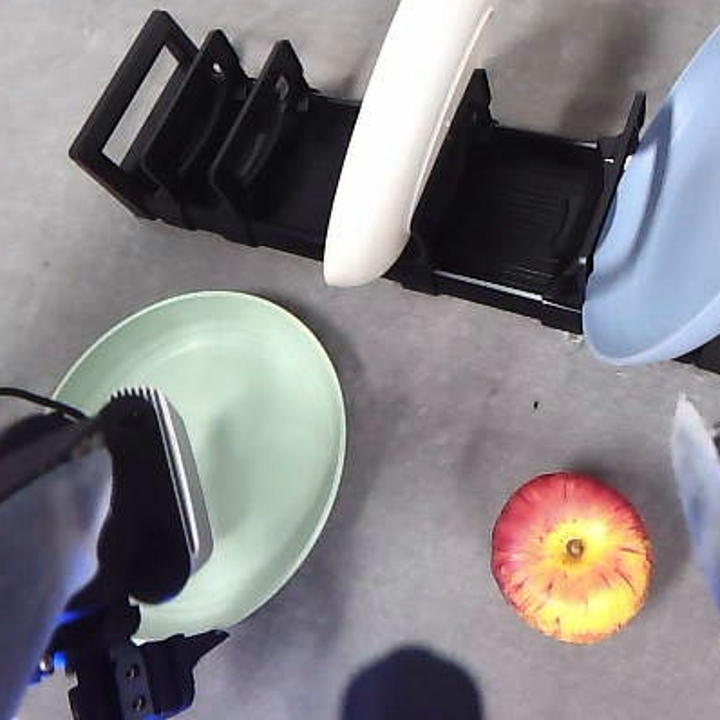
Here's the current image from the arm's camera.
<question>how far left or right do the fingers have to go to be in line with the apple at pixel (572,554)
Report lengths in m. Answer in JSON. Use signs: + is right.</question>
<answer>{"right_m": 0.074}</answer>
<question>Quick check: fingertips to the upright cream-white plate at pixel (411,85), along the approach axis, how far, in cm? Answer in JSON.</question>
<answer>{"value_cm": 21.2}</answer>
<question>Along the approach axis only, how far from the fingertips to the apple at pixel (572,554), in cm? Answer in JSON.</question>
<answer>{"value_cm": 16.8}</answer>
